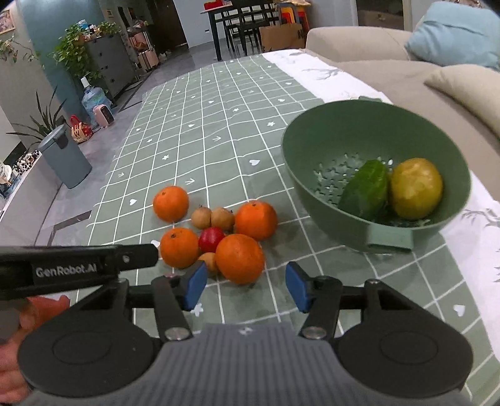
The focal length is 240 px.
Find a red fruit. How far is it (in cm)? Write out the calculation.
Position in the image: (212, 236)
Endpoints: (202, 251), (217, 227)
Size in the image = √((217 - 202)² + (251 - 227)²) = 28 px
True size ≈ 2.9 cm
Distance = focal length × true size / size in the image = 240 × 2.9 / 28 = 24.9 cm
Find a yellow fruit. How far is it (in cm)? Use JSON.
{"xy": [415, 179], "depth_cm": 17.9}
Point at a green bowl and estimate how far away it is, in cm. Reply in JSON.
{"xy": [347, 133], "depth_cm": 26.6}
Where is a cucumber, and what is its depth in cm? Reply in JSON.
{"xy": [363, 198], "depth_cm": 15.8}
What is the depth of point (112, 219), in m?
0.320
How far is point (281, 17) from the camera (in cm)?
200.0
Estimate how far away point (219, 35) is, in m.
3.158
